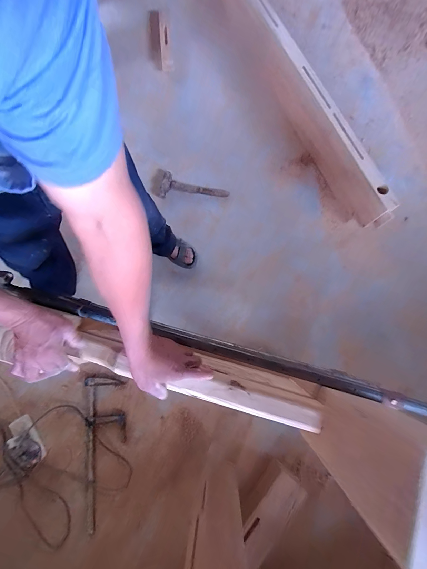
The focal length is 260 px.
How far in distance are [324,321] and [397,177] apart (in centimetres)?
75.3

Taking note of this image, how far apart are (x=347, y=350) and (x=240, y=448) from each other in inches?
23.86

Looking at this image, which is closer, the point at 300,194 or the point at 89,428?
the point at 89,428

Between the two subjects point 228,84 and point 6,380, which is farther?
point 228,84

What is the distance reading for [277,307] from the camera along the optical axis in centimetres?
120.8

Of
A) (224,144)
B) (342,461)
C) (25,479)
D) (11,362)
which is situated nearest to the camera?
(342,461)

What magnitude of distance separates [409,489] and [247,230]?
1104mm

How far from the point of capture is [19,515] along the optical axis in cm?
130.0

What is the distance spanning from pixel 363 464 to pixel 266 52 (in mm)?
1675

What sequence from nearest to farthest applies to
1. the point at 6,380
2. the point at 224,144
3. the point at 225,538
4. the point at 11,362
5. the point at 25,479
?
the point at 11,362 < the point at 225,538 < the point at 25,479 < the point at 6,380 < the point at 224,144

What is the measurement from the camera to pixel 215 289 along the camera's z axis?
122.9cm

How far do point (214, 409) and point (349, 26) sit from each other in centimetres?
223.3

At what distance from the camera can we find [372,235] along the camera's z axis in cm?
119.4

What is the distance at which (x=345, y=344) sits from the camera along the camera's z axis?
1146mm

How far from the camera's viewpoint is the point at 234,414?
1.176 m

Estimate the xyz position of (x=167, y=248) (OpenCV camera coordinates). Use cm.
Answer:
(-20.8, -16.3, 120.8)

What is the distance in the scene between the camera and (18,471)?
1.041 m

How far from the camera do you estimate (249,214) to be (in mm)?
1268

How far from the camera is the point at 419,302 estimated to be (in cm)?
113.4

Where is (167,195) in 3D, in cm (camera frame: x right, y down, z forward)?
(-22.0, -42.3, 125.6)

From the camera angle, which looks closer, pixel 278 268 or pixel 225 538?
pixel 225 538

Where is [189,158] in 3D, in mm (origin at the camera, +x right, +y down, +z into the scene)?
(-122, -644, 1353)

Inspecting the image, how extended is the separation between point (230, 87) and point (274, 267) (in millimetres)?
1028
